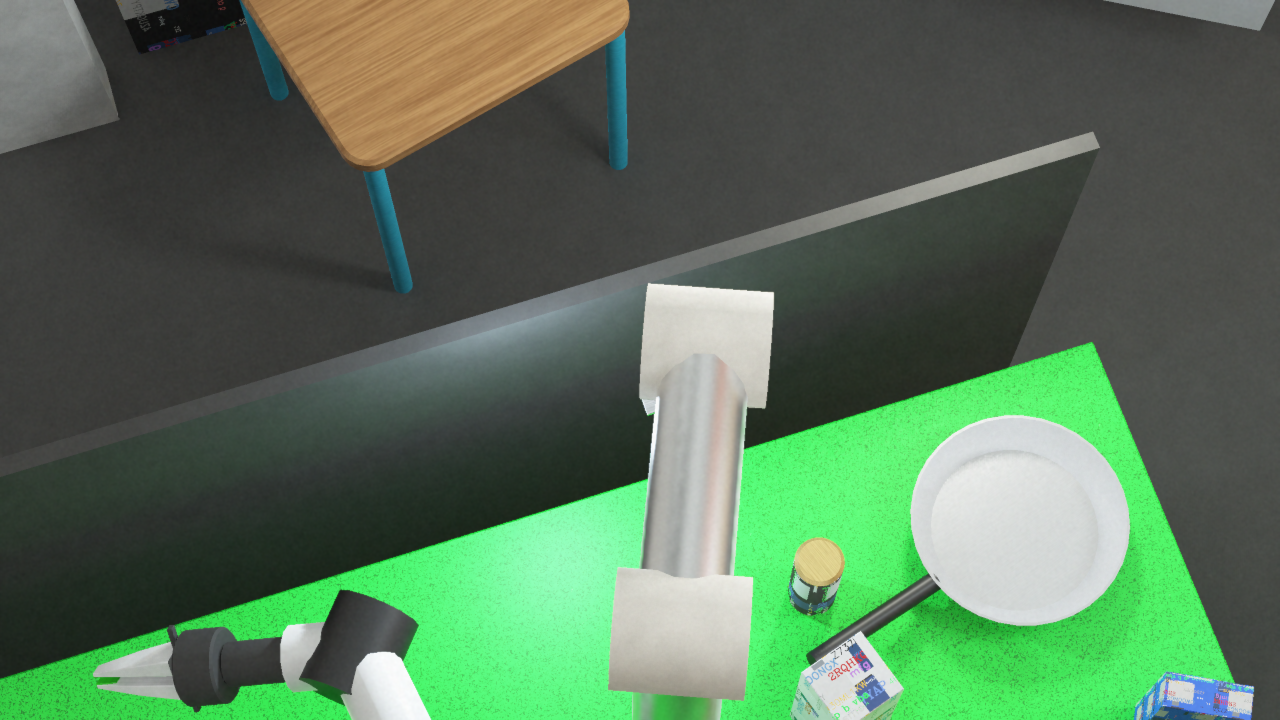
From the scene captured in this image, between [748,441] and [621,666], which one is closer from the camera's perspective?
[621,666]

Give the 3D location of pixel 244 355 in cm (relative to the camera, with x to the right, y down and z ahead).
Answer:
(-58.6, -0.7, 348.8)

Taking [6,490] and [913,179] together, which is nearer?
[6,490]

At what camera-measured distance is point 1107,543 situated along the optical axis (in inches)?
102.31

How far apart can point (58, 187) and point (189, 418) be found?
129.5 centimetres

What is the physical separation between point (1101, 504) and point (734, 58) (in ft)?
4.161

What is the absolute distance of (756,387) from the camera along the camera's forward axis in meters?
2.069

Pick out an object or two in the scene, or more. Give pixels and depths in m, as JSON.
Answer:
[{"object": "can", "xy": [815, 576], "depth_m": 2.468}]

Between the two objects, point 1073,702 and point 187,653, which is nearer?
point 187,653

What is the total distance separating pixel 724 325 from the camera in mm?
2062

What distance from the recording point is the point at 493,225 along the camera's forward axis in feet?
11.679

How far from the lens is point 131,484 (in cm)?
251.7

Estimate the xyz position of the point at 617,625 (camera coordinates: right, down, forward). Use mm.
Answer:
(-18, 215, 1912)

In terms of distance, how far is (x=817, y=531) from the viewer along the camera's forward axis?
2624 millimetres

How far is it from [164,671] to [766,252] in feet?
2.473

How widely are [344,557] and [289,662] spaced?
661mm

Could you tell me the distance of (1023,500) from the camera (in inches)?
103.60

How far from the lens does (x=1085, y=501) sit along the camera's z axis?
8.631ft
